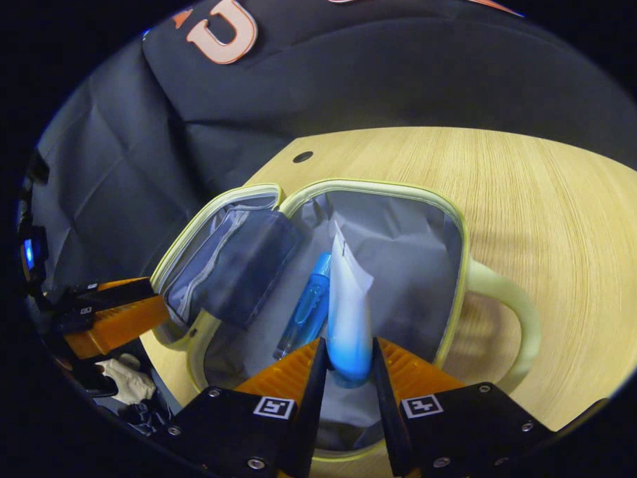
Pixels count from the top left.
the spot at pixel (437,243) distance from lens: 8.1 inches.
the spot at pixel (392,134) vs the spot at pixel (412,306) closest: The spot at pixel (412,306).
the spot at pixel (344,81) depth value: 13.3 inches.
